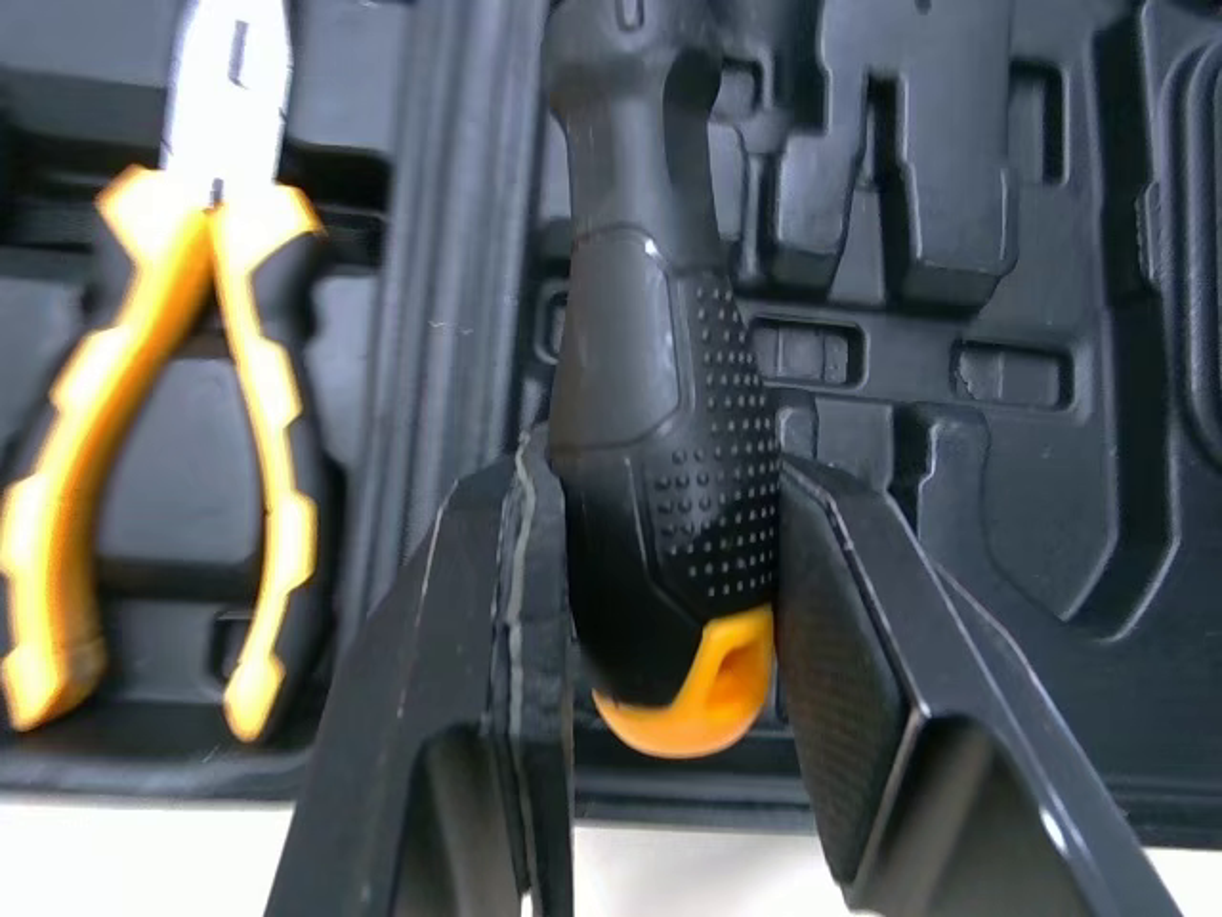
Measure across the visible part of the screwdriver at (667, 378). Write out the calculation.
Real span ≈ 2.3 cm
Opposite edges: (555, 380), (761, 377)
Apparent span = √((761 - 555)² + (380 - 377)²) = 206 px
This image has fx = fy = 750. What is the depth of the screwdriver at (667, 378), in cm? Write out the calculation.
Distance = focal length · real span / apparent span = 750 · 2.3 / 206 = 8.4 cm
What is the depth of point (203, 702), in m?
0.134
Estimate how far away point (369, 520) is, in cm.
14.1
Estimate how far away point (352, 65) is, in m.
0.151
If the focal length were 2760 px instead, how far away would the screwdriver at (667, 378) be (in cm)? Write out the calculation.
Distance = focal length · real span / apparent span = 2760 · 2.3 / 206 = 30.8 cm
